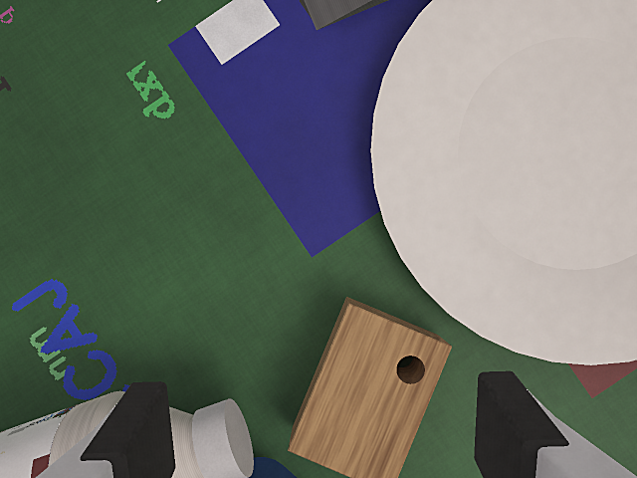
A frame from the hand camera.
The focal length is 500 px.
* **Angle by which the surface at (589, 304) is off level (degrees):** 14
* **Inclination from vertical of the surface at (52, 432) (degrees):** 28
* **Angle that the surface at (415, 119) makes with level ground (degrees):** 11
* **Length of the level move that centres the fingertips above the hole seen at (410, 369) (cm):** 3.5
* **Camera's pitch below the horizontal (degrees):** 88
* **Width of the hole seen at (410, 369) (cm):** 1.1
